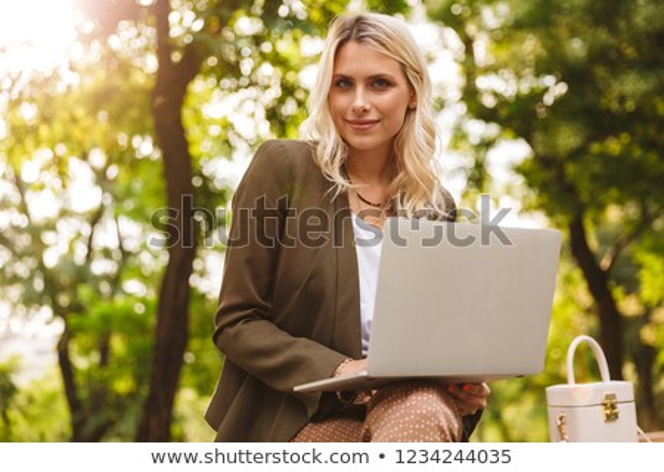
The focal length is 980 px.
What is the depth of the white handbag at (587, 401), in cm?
259.6
